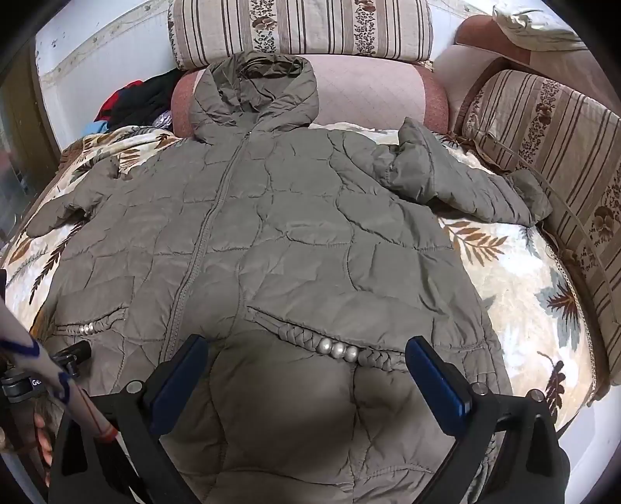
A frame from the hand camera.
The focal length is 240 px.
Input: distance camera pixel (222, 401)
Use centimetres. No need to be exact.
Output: 13
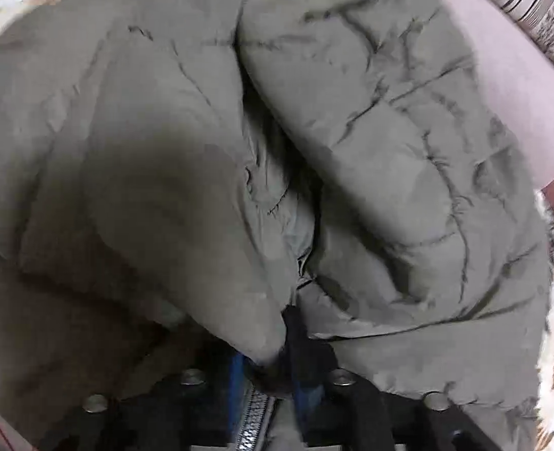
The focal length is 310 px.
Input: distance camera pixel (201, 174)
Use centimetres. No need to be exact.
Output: 9
